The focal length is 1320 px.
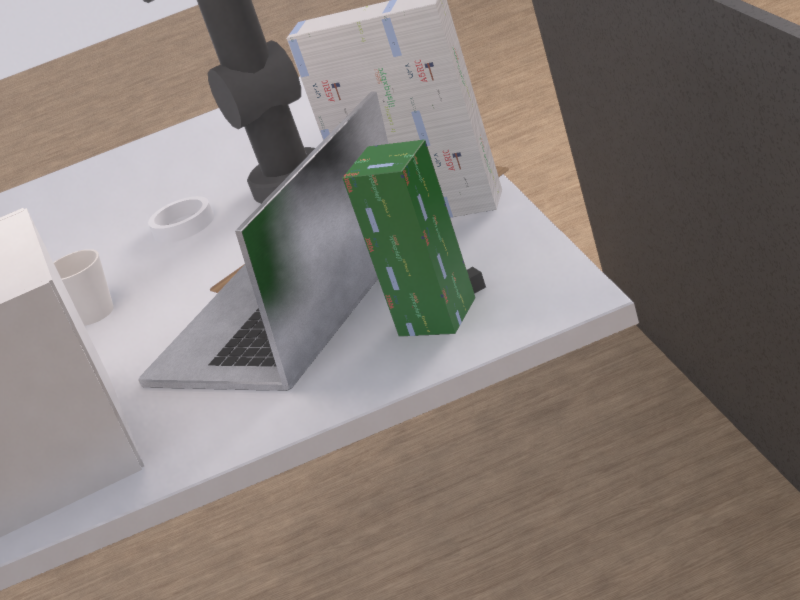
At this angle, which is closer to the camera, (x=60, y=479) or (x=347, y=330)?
(x=60, y=479)

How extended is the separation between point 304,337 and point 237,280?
10.59 inches

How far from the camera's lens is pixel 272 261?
4.648ft

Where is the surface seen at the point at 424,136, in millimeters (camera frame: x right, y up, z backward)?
(31, 206, -1666)

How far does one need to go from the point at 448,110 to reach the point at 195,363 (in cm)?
44.0

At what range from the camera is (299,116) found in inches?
87.64

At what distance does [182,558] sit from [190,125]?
0.798m

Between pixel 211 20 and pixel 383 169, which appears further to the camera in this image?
pixel 211 20

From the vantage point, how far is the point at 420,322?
1.478 meters

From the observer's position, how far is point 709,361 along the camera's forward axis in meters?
2.299

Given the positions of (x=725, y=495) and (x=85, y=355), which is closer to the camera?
(x=85, y=355)

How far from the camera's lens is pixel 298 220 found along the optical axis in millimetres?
1458

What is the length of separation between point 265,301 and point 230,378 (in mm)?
143

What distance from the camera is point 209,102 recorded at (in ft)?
15.510

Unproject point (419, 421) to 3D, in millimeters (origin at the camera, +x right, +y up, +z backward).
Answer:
(38, -240, -2609)

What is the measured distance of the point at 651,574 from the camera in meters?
2.059

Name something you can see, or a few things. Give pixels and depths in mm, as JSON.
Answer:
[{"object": "box", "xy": [410, 238], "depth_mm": 1417}, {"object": "cup", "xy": [86, 284], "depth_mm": 1742}]

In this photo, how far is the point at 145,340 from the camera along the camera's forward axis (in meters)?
1.685
